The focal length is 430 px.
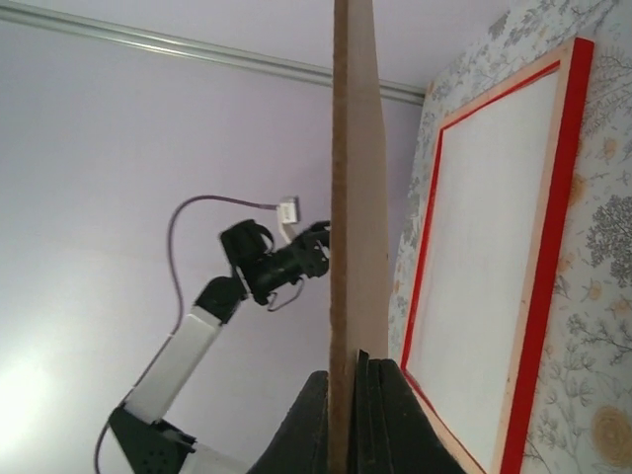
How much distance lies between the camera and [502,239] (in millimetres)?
478

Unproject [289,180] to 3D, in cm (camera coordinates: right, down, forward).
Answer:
(-5.5, -12.1, 91.3)

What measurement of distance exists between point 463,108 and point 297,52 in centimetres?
36.3

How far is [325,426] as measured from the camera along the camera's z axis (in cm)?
6.4

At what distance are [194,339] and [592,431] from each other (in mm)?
532

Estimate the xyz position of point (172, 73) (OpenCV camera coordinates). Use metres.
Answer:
(-0.294, -0.335, 0.882)

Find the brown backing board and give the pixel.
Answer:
(353, 198)

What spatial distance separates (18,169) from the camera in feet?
2.836

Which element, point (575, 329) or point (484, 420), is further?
point (484, 420)

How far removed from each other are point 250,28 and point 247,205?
1.118 ft

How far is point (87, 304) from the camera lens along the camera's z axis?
0.890 meters

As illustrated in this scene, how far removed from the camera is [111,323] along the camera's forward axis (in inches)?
35.28

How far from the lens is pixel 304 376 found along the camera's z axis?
93.7 cm

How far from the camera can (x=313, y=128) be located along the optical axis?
0.912 metres

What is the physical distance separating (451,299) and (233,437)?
2.029 ft

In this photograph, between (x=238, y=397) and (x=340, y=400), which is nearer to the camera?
(x=340, y=400)

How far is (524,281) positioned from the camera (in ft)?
1.308

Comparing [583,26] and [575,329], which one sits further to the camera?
[583,26]
